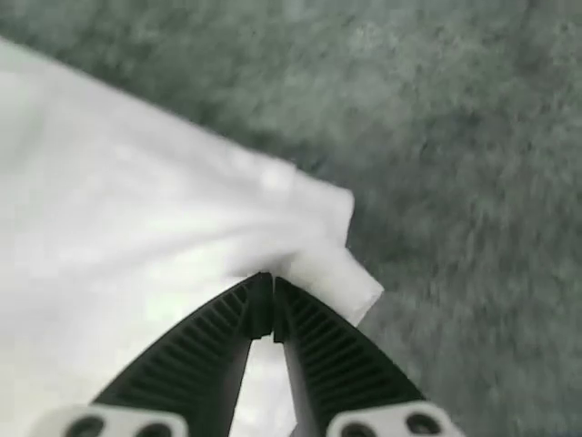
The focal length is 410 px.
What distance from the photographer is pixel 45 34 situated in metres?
0.128

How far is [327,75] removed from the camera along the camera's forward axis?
5.25 inches

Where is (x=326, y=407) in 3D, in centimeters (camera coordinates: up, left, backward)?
(-3.7, -0.5, -8.0)

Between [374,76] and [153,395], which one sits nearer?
[153,395]

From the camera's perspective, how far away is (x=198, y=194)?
0.424 feet

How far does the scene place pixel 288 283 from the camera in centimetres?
12.7

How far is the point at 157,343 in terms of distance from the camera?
0.096m

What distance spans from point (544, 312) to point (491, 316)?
0.064 ft

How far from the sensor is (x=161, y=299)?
5.35 inches

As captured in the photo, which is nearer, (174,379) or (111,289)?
(174,379)

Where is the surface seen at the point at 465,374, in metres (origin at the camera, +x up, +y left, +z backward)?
(-0.057, -0.061, -0.152)

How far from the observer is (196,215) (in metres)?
0.130

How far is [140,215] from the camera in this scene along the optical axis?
0.130m

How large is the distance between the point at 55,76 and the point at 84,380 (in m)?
0.099

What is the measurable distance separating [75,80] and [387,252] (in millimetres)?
116

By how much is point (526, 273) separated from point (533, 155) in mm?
42

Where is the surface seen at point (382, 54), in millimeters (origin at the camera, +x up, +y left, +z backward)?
(53, -27, -133)

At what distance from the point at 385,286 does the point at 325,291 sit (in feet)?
0.085

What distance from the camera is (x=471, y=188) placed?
0.465 ft

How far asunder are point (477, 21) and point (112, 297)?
0.148m
